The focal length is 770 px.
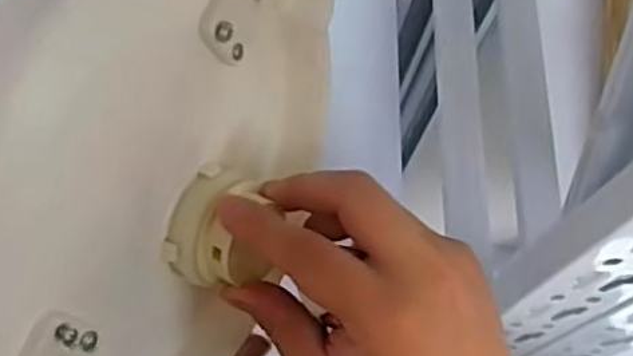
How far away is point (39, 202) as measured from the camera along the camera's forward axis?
0.249 meters

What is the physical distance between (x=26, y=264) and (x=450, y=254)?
16.6 centimetres

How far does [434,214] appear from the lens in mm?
628

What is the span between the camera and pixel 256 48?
13.25 inches

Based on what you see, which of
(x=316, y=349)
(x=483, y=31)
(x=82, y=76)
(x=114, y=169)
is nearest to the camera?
(x=82, y=76)

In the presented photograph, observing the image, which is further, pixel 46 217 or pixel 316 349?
pixel 316 349

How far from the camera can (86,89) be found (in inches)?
9.80

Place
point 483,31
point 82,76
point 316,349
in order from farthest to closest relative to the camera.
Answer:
point 483,31, point 316,349, point 82,76

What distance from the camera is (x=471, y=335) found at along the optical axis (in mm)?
307

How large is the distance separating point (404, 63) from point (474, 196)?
256 millimetres

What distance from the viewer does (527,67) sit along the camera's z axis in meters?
0.676

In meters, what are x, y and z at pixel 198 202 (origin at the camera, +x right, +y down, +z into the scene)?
(-0.050, 0.011, 0.325)

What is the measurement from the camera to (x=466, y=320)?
30.5 cm

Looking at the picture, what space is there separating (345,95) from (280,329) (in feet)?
1.506

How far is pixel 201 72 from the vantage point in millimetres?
309

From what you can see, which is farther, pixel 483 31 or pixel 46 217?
pixel 483 31

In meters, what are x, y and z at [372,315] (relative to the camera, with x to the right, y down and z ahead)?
(0.020, 0.050, 0.288)

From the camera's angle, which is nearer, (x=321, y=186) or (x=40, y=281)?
(x=40, y=281)

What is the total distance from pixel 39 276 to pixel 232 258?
0.087m

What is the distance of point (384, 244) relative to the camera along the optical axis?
30.4 centimetres

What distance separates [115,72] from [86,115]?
0.062 feet

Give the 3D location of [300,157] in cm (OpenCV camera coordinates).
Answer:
(-0.9, -1.0, 38.5)

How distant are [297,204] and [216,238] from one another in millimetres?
39
